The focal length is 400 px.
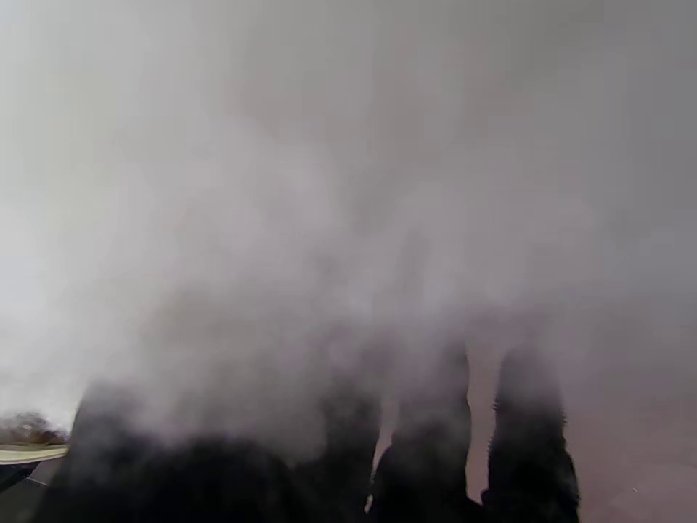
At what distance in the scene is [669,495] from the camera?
38.5 centimetres

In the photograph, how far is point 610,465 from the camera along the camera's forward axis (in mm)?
396

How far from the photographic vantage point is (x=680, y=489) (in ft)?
1.265

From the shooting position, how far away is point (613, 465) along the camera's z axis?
396mm
